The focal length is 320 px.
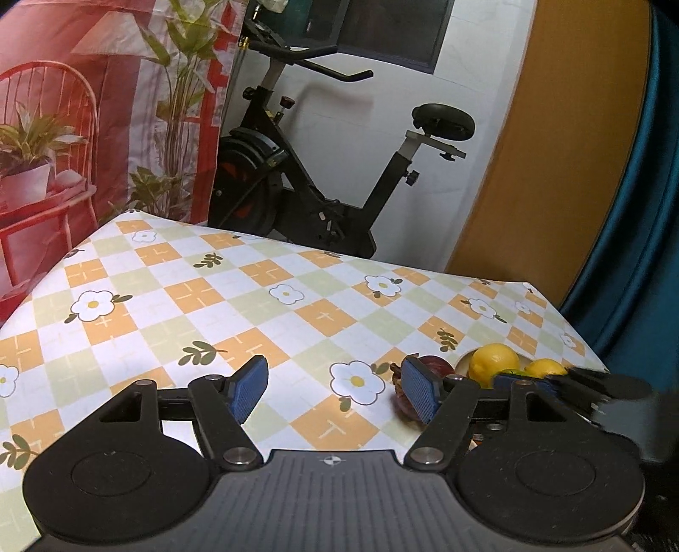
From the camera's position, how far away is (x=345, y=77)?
106.5 cm

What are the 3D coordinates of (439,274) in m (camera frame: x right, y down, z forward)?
(0.199, -0.024, 0.576)

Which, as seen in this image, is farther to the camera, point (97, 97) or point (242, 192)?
point (242, 192)

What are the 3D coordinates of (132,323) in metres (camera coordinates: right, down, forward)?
(-0.209, 0.038, 0.280)

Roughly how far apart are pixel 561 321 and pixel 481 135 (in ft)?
2.83

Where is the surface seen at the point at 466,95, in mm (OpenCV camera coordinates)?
(519, -754, 1008)

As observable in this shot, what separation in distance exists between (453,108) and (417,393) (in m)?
0.89

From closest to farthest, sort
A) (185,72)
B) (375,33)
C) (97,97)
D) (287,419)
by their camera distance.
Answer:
(287,419) < (97,97) < (185,72) < (375,33)

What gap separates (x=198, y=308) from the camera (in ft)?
1.08

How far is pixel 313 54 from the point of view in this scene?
717 mm

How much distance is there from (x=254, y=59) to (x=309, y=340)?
1.48 meters

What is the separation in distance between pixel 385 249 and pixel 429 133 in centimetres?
60.8

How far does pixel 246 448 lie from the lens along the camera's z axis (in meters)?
0.06

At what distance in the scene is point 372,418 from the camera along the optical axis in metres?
0.27

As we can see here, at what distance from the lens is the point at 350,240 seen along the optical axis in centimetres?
114.2

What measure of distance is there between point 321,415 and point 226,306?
166 millimetres

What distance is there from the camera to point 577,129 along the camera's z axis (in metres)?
0.47

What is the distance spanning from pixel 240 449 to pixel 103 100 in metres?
0.88

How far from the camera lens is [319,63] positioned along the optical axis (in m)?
1.13

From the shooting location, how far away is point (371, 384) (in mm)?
304

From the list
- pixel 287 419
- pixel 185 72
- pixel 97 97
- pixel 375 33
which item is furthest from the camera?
pixel 375 33

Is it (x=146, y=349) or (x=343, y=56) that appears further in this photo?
(x=343, y=56)

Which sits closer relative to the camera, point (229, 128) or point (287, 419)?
point (287, 419)
